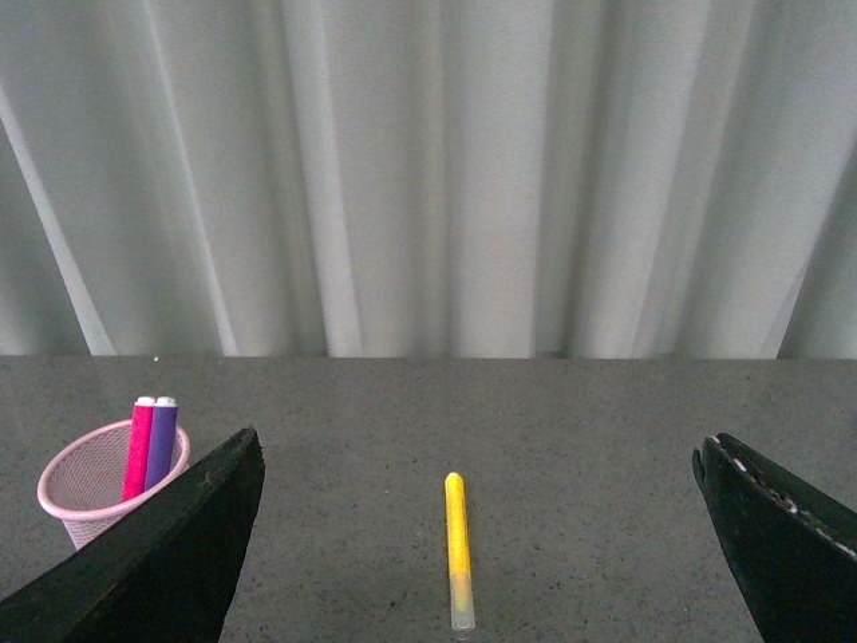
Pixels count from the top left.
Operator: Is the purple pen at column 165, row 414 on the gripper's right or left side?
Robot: My answer: left.
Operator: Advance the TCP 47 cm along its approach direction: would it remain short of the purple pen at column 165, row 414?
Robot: no
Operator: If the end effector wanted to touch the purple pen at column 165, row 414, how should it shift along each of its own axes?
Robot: Move 19.3 cm left, 16.8 cm down and 21.3 cm forward.
